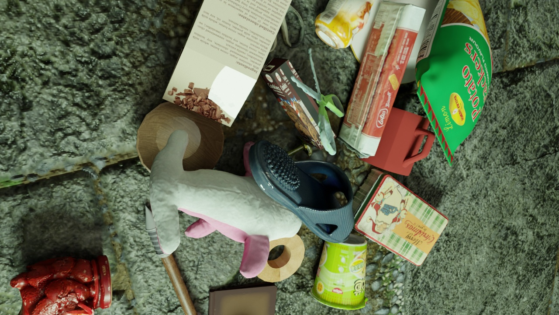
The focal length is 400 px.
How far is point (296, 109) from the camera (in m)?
0.578
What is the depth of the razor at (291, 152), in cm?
62.0
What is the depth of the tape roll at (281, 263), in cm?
66.7
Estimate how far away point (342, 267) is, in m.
0.649
